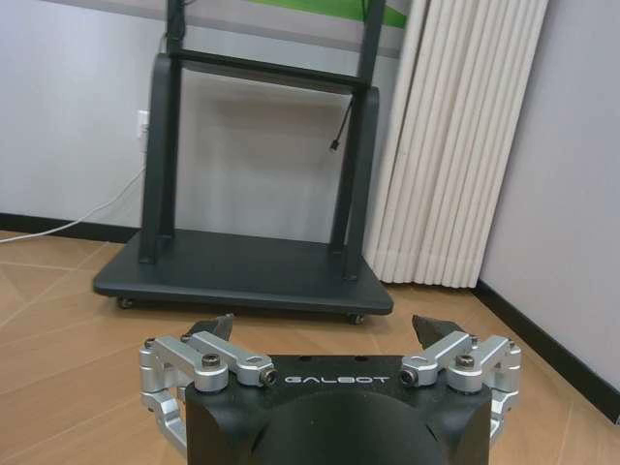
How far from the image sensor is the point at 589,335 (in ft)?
2.734

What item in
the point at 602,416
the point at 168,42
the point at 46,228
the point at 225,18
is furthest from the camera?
the point at 46,228

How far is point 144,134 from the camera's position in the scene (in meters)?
1.124

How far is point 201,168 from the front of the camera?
120.2cm

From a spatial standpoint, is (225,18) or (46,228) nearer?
(225,18)

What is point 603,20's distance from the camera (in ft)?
2.858

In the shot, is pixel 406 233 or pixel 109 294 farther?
pixel 406 233

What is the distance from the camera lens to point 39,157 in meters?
1.166

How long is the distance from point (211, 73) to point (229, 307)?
62.5 centimetres

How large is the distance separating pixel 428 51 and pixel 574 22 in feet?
1.165

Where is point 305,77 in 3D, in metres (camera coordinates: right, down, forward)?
(0.001, -0.368, 0.883)

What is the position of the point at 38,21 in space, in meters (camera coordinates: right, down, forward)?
(-0.748, -0.597, 1.058)

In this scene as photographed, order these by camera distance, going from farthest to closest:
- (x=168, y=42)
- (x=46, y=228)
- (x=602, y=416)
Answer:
(x=46, y=228) → (x=168, y=42) → (x=602, y=416)

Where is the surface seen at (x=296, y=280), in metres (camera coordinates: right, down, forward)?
(-0.021, 0.115, 0.957)

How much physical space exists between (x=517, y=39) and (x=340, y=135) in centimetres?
54.1

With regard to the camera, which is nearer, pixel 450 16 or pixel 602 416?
pixel 602 416

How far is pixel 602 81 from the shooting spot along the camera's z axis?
2.814ft

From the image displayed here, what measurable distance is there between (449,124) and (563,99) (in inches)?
10.81

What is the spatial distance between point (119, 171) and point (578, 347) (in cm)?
133.5

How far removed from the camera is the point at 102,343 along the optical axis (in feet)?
2.469

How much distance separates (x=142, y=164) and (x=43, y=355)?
64.9 centimetres

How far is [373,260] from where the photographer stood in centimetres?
116.6

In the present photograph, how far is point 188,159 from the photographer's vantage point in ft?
3.911
